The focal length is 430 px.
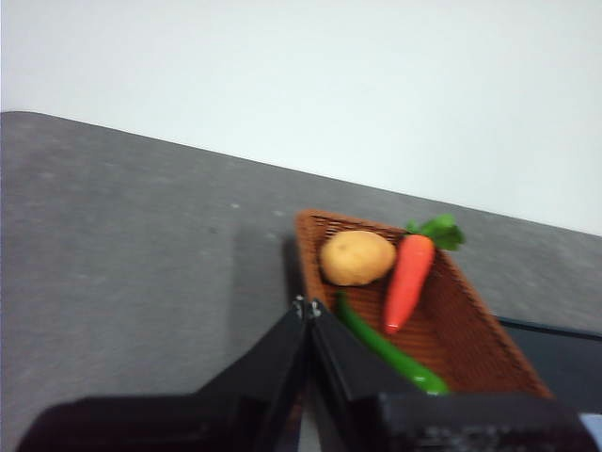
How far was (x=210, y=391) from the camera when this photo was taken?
0.079 meters

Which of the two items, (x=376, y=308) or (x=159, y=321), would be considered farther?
(x=376, y=308)

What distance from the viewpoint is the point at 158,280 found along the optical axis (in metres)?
0.422

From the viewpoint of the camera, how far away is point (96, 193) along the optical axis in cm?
52.9

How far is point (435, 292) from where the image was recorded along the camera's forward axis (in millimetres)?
490

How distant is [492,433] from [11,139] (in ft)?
2.296

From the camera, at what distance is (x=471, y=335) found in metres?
0.420

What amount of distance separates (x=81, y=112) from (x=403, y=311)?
23.54 inches

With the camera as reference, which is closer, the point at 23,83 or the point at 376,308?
the point at 376,308

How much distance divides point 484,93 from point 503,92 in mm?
36

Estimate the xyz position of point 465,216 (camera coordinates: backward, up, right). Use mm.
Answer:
(-853, 21, 313)

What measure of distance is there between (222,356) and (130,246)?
0.175m

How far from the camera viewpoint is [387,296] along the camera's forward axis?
1.522 feet

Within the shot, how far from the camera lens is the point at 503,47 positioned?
2.422 ft

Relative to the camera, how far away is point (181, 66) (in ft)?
2.240

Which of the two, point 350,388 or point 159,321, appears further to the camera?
point 159,321

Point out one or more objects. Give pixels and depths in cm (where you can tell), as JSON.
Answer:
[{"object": "orange carrot", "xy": [410, 282], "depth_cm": 46.4}, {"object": "green pepper", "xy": [386, 351]}, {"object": "tan potato", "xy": [356, 257], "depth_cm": 45.8}]

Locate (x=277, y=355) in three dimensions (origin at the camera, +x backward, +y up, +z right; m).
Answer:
(-0.094, -0.028, -0.007)
